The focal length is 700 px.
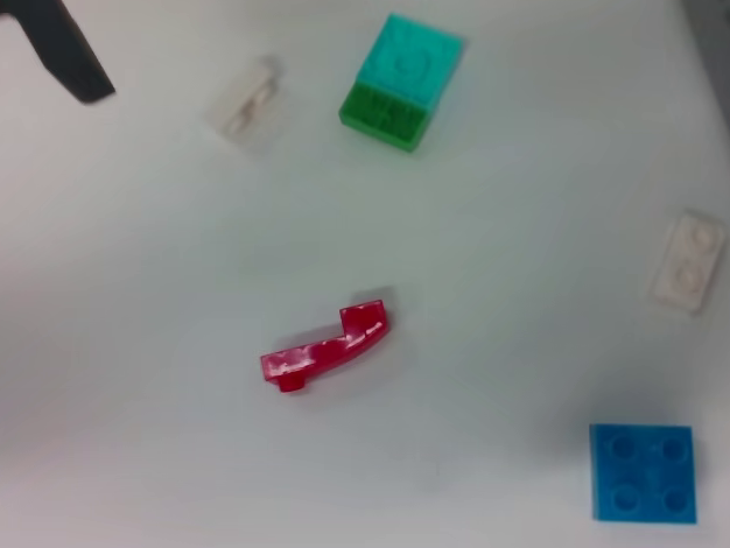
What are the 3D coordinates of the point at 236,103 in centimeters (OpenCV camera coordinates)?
(-5.2, -6.9, 28.9)

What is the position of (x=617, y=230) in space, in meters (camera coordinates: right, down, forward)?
(0.094, -0.016, 0.264)

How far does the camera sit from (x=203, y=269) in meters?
0.279

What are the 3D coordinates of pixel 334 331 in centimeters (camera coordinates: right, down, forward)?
(-1.2, 2.2, 26.6)

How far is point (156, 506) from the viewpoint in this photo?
25.6cm

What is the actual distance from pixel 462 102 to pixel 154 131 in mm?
128

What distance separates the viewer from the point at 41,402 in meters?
0.271

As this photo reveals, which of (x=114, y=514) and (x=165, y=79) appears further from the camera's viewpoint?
(x=165, y=79)

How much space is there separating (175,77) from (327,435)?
0.164m

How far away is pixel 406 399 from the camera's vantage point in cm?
25.7

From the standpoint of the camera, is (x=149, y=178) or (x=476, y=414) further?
(x=149, y=178)

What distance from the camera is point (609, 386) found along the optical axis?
25.0cm

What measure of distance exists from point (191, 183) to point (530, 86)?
14.2 cm

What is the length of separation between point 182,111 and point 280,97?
4.2 centimetres

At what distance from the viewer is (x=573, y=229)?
0.267 metres

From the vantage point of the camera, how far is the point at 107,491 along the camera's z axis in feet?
0.851

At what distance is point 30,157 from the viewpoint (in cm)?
30.1

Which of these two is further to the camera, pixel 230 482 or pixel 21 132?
pixel 21 132

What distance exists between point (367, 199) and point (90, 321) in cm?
11.8

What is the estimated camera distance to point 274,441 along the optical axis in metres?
0.258

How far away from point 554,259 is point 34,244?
0.206 m
